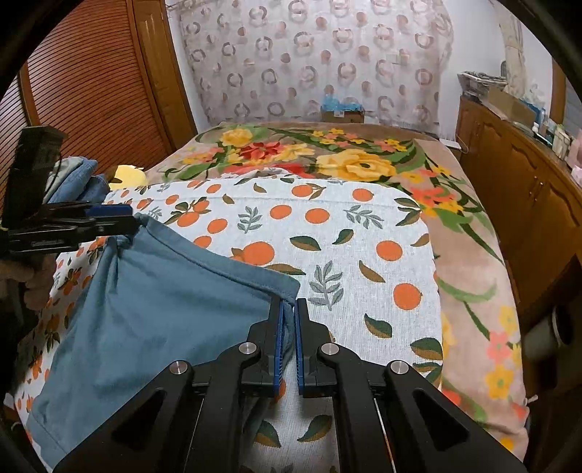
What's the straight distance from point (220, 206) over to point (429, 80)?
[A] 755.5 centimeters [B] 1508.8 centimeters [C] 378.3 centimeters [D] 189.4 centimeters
D
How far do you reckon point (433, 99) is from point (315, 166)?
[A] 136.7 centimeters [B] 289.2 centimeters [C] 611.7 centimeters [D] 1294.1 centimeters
A
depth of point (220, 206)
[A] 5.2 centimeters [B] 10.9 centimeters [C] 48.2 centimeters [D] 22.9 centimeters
D
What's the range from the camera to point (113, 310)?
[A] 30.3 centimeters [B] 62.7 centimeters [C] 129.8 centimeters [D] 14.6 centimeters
D
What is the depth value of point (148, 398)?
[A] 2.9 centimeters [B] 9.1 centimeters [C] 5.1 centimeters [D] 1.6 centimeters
C
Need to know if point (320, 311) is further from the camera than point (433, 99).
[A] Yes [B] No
B
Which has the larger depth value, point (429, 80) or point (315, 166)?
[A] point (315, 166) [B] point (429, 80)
B
